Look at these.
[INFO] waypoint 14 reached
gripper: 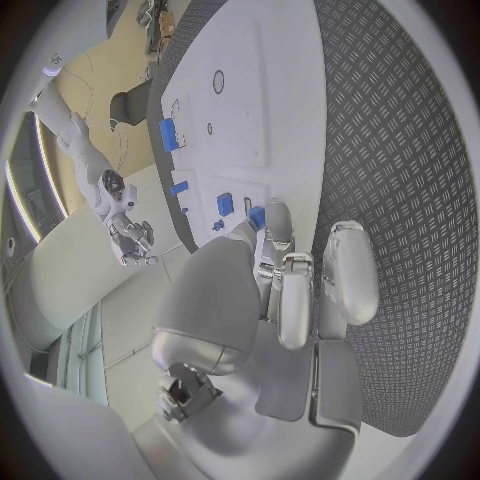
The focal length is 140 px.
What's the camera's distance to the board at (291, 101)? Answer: 8 centimeters
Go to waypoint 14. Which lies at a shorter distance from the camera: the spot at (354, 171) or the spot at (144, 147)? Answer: the spot at (354, 171)
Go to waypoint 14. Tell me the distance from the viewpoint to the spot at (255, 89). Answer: 9 centimeters
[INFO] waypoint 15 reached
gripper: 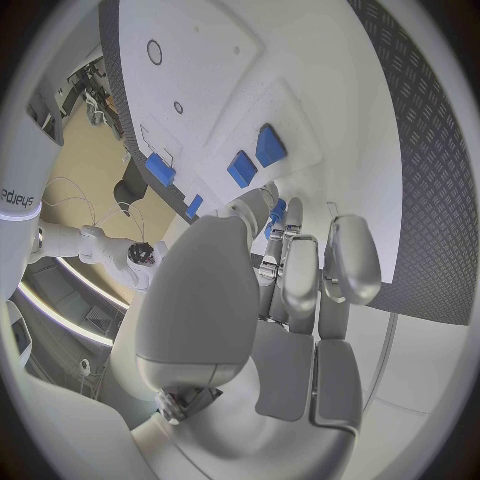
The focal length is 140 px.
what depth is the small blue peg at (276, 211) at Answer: 13 centimeters
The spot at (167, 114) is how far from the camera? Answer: 12 centimeters
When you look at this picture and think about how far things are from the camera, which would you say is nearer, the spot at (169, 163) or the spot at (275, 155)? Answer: the spot at (275, 155)
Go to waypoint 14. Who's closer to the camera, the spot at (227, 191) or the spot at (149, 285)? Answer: the spot at (227, 191)
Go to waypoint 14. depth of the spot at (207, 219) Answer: 28 centimeters
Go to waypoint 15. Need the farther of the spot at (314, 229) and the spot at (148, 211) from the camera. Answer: the spot at (148, 211)
